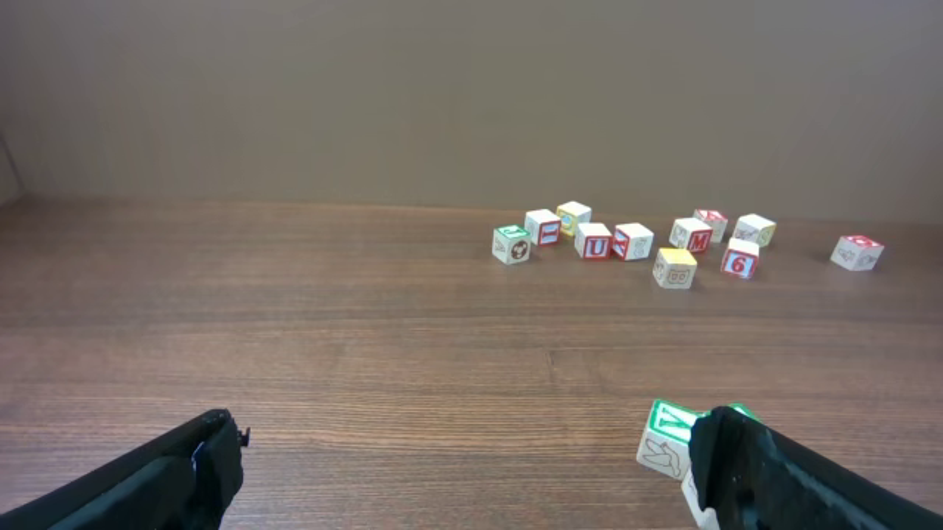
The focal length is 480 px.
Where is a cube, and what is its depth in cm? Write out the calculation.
Pixel: (856, 255)
Endpoints: (848, 269), (864, 238)
Apparent size = √((864 − 848)² + (269 − 238)²) = 35 px
Actual size ≈ 3.7 cm
Depth = focal length × actual size ÷ apparent size = 480 × 3.7 ÷ 35 = 50.7 cm
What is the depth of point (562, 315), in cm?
43.1
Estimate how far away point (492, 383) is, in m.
0.352
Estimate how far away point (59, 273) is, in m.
0.458
